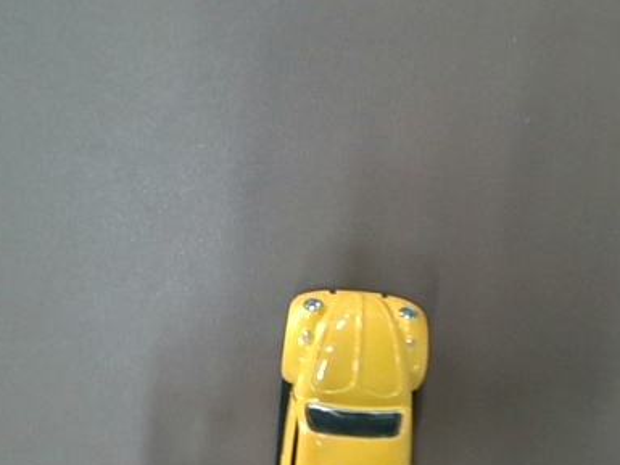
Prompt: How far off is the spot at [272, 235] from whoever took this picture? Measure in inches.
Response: about 8.5 in

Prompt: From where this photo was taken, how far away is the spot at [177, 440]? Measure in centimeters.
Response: about 21.3 cm

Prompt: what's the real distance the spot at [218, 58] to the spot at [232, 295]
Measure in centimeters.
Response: about 8.0 cm

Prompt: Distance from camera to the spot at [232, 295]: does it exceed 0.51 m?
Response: no

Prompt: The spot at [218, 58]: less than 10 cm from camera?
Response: no

